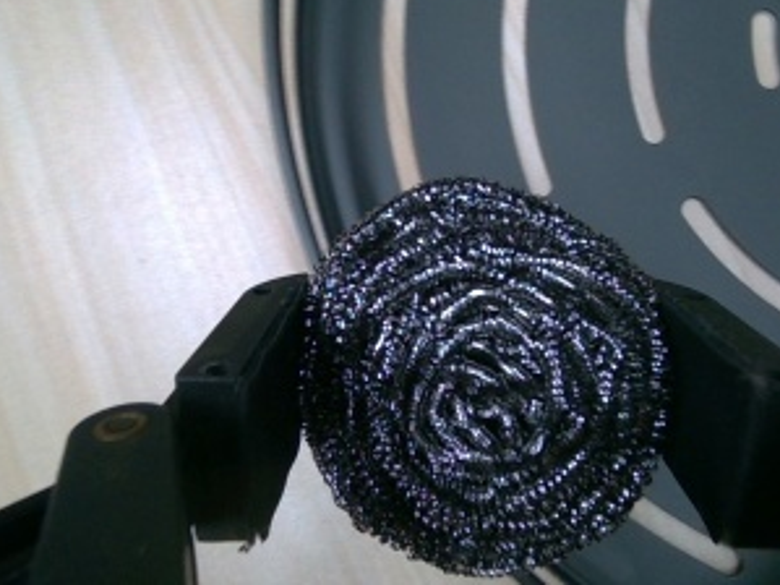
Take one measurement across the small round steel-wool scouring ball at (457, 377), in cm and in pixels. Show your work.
Real size ≈ 4.6 cm
Edge pixels: (303, 377), (663, 377)
Apparent size = 663 - 303 = 360 px
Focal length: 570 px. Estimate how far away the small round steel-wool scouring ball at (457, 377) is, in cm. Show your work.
Distance from the camera = focal length · real size / apparent size = 570 · 4.6 / 360 = 7.3 cm
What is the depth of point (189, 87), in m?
0.194
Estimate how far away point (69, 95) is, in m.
0.197
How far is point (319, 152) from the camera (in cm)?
18.7
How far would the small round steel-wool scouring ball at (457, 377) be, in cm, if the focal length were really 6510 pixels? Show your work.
Distance from the camera = focal length · real size / apparent size = 6510 · 4.6 / 360 = 83.2 cm
